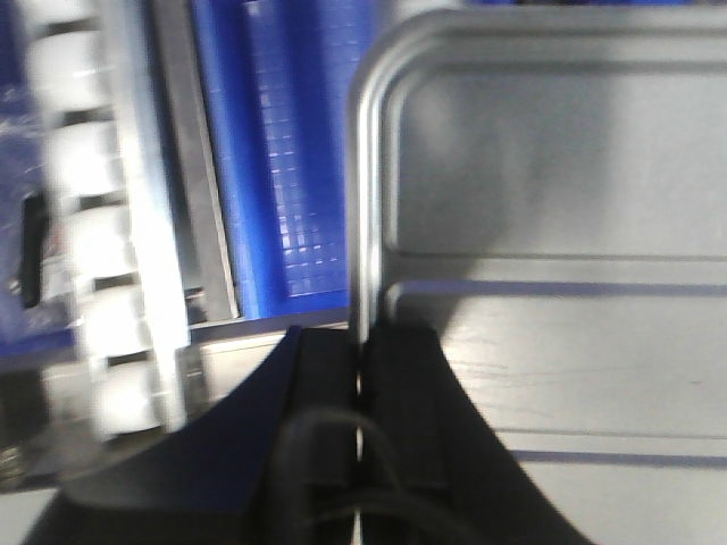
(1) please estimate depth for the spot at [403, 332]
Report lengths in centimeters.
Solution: 10.9 cm.
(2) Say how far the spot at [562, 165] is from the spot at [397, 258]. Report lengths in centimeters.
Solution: 3.8 cm.
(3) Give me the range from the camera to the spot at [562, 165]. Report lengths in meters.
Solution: 0.112 m.
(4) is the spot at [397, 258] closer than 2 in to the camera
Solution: No.
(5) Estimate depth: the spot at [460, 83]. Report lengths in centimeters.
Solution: 10.6 cm.
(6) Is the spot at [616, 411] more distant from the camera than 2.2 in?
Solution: Yes.
